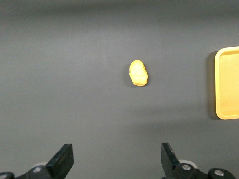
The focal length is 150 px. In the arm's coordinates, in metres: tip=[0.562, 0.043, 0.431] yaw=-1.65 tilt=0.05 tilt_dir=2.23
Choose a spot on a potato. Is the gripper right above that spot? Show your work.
Potato: at (139, 73)
Going straight down, the gripper lands at: (128, 97)
Error right in the image: about 0.039 m
Error up in the image: about 0.094 m
Image right, in the arm's axes = (cos(yaw), sin(yaw)) = (cos(-1.65), sin(-1.65)) = (-0.079, -0.997)
Image up, in the arm's axes = (-sin(yaw), cos(yaw)) = (0.997, -0.079)
Move = error right * image right + error up * image up = 0.039 * (-0.079, -0.997) + 0.094 * (0.997, -0.079) = (0.091, -0.046) m
Goal = tip + move = (0.562, 0.043) + (0.091, -0.046) = (0.653, -0.003) m
Distance to move = sqrt(0.091^2 + (-0.046)^2) = 0.102 m
Lined up (within 0.02 m)? 0.102 >= 0.02, so no
